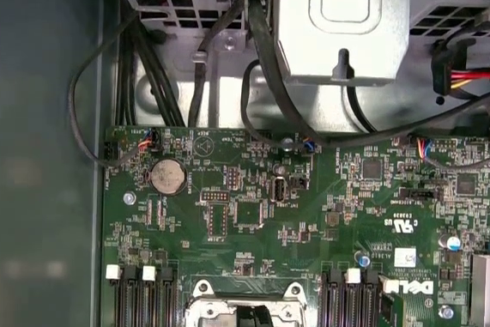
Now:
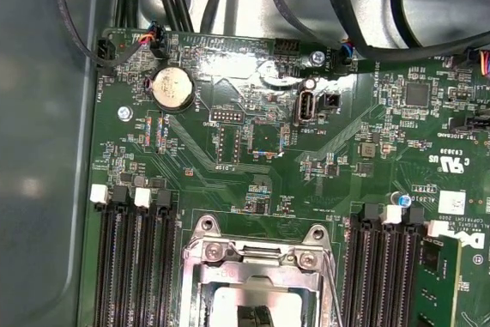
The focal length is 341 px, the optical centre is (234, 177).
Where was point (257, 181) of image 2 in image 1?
[242, 249]
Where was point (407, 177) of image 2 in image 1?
[367, 238]
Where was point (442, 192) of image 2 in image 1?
[396, 249]
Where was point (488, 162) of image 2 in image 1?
[433, 222]
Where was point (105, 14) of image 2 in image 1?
[107, 112]
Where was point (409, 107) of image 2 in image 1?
[366, 180]
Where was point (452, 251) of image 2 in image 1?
[400, 306]
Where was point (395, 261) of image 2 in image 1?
[360, 309]
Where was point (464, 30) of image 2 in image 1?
[410, 108]
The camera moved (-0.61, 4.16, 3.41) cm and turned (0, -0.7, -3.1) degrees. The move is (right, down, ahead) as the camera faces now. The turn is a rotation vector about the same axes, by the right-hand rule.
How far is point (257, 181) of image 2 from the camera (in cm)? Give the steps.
Same point in image 1: (242, 249)
Lens distortion: small
With the camera's turn undone = (242, 249) rotated by (0, 0.7, 3.1) degrees = (242, 249)
Parallax in y = 249 − 181 = 68 px
Pixels from centre = 249 − 177 = 72 px
Depth = (focal length × move down − pixels from centre × move ahead) ÷ parallax = (341 × 4.16 − 72 × 3.41) ÷ 68 = (1418.56 − 245.52) ÷ 68 = 1173.04 ÷ 68 = 17.3 cm
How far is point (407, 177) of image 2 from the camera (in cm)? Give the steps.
Same point in image 1: (367, 238)
Lens distortion: small
With the camera's turn undone = (367, 238) rotated by (0, 0.7, 3.1) degrees = (368, 246)
Parallax in y = 246 − 177 = 69 px
Pixels from centre = 246 − 177 = 69 px
Depth = (focal length × move down − pixels from centre × move ahead) ÷ parallax = (341 × 4.16 − 69 × 3.41) ÷ 69 = (1418.56 − 235.29) ÷ 69 = 1183.27 ÷ 69 = 17.1 cm
